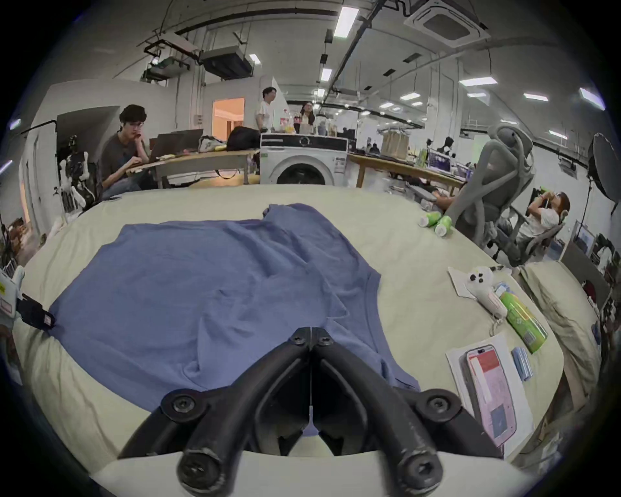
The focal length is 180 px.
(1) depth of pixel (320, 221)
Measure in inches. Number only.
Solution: 17.5
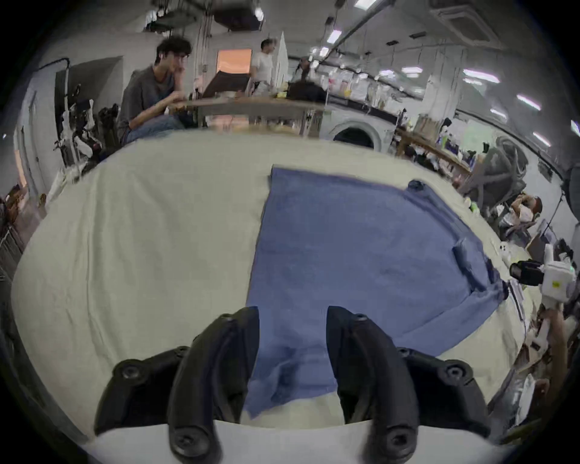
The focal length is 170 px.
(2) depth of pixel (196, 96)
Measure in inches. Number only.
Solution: 28.2
